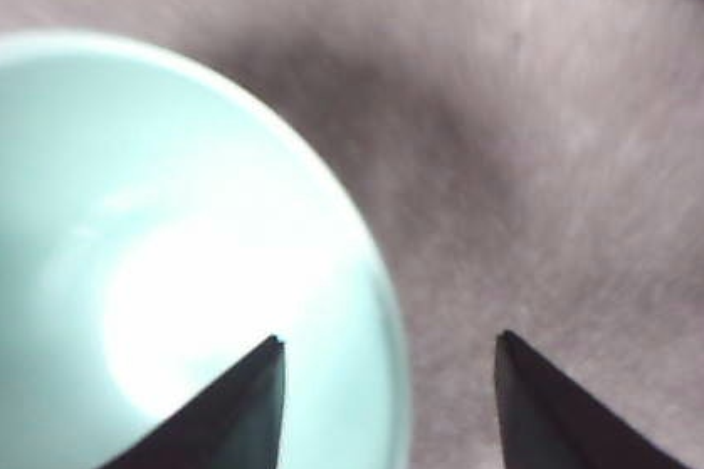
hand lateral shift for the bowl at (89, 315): Left by 7 centimeters.
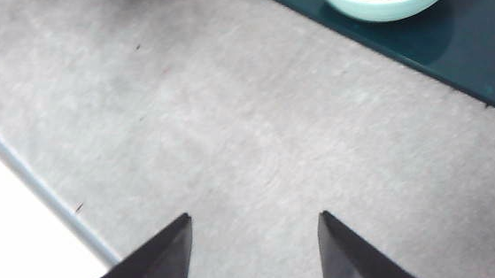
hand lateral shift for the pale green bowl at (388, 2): Right by 9 centimeters.
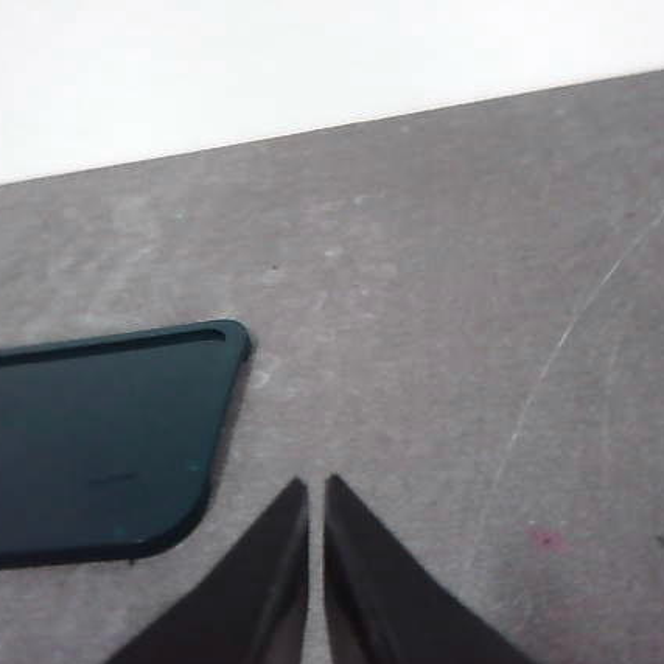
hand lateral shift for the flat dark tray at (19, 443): Left by 15 centimeters.
